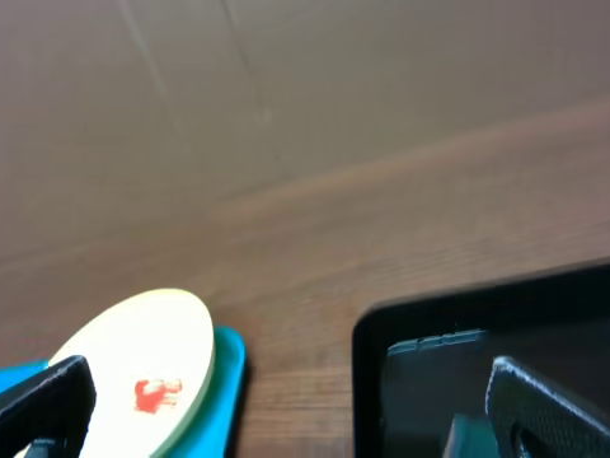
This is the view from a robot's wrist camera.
Q1. hmm, the black tray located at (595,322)... left of my hand or right?
A1. Right

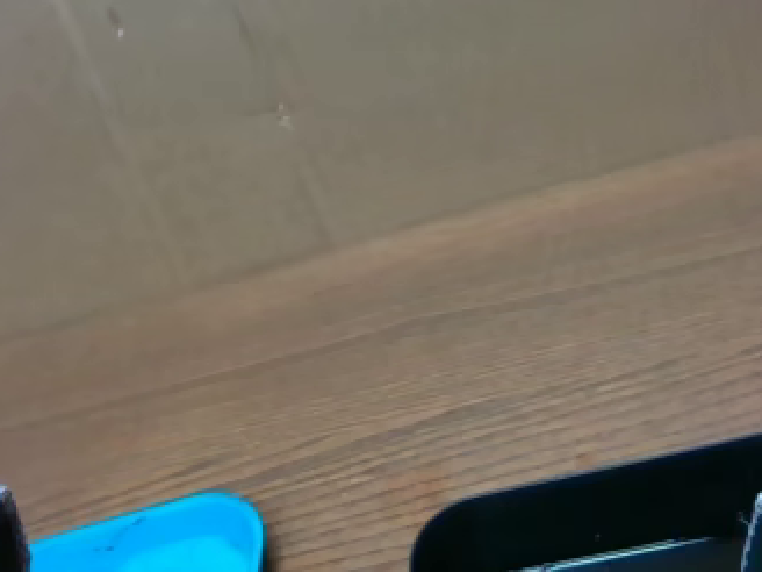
Q2. hmm, the black tray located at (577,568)... left of my hand or right?
A2. Right

